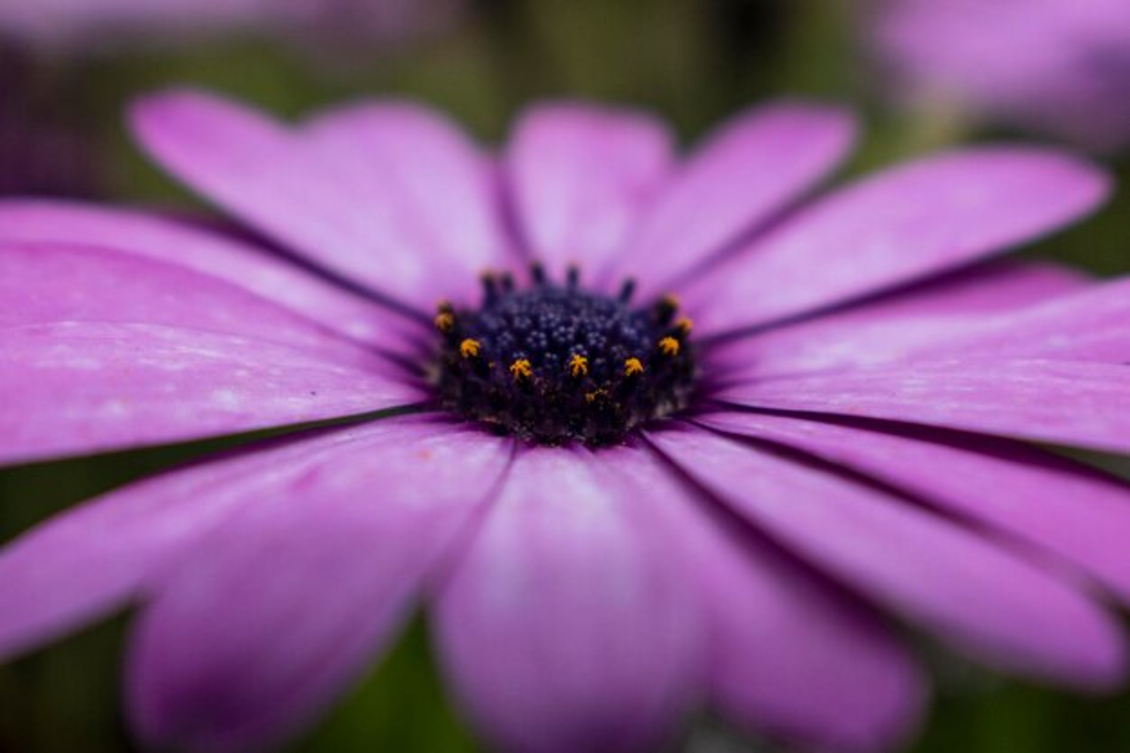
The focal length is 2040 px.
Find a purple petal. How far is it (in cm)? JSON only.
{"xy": [912, 562], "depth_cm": 9.4}
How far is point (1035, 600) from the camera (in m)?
0.092
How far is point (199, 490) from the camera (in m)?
0.103
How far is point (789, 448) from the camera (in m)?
0.116
